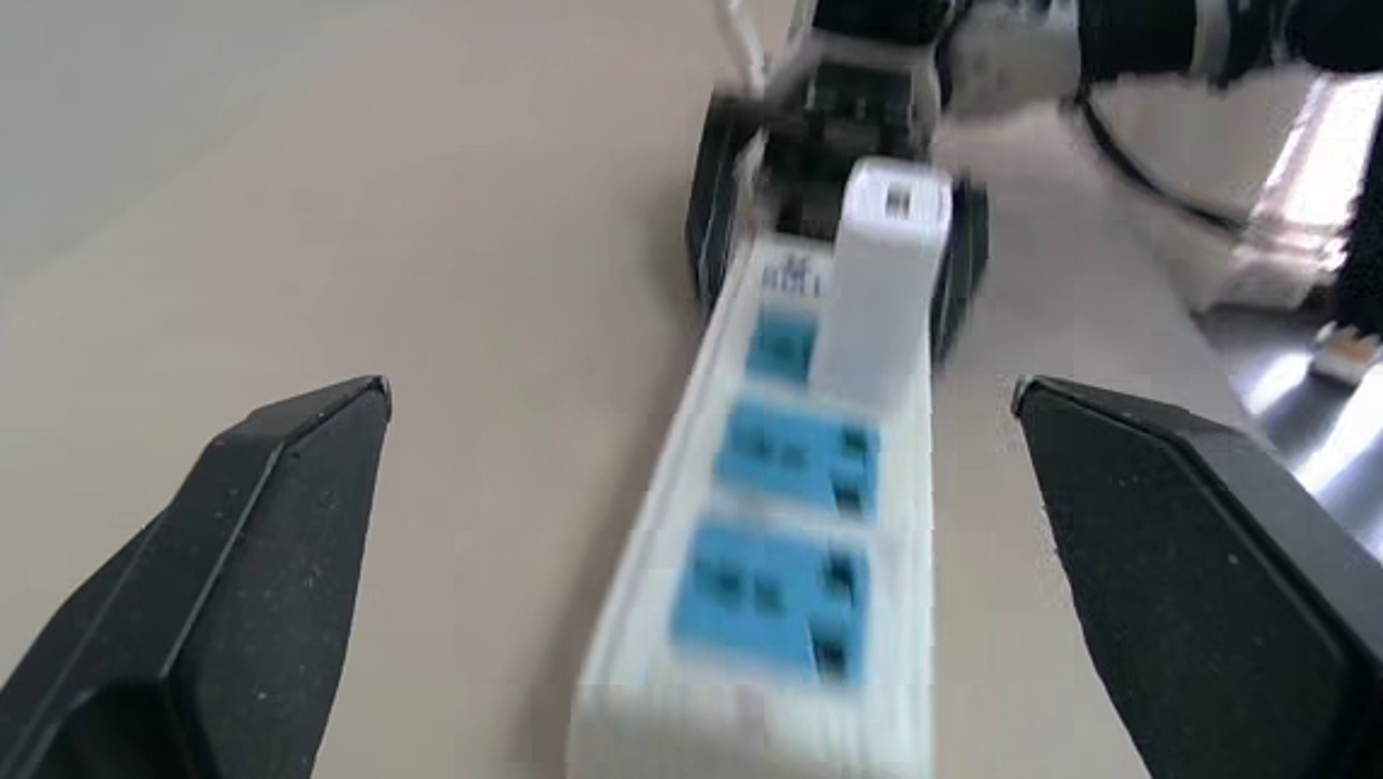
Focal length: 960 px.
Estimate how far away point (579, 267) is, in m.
0.359
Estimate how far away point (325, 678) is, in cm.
8.3
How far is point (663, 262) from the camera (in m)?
0.366
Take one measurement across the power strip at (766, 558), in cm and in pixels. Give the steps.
True size ≈ 6.2 cm
Edges: (622, 558), (932, 558)
Size in pixels = 932 - 622 = 310 px
